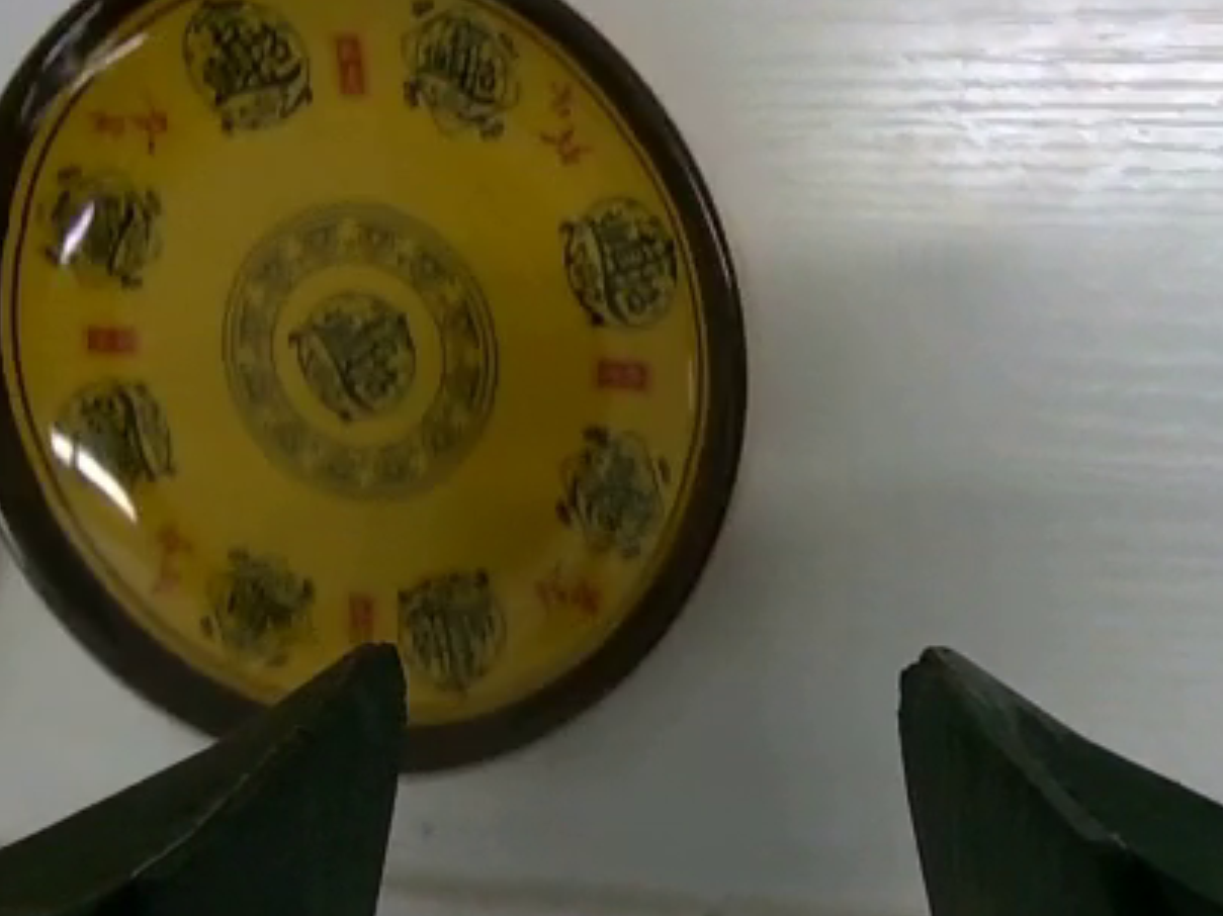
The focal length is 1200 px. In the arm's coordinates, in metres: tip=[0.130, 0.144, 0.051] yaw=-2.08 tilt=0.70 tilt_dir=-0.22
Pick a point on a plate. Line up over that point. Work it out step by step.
Plate: at (353, 344)
Where the gripper would land: (740, 554)
Gap right in the image ≈ -0.071 m
Gap up in the image ≈ 0.036 m
Image right, in the arm's axes = (cos(yaw), sin(yaw)) = (cos(-2.08), sin(-2.08)) = (-0.487, -0.873)
Image up, in the arm's axes = (-sin(yaw), cos(yaw)) = (0.873, -0.487)
Move = gap right · image right + gap up · image up = -0.071 · (-0.487, -0.873) + 0.036 · (0.873, -0.487) = (0.066, 0.044) m
Goal = tip + move = (0.130, 0.144) + (0.066, 0.044) = (0.196, 0.188) m
Distance to move = √(0.066² + 0.044²) = 0.079 m
Lined up before the move (within 0.02 m)? 0.079 ≥ 0.02, so no
